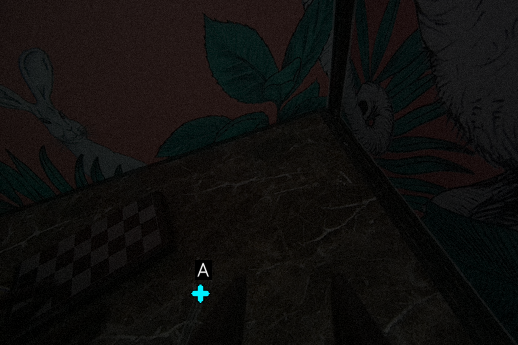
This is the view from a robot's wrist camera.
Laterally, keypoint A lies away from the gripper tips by 15.6 cm to the left.
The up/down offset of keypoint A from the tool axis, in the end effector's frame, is 26.1 cm down.
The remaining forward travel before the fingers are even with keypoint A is 17.0 cm.
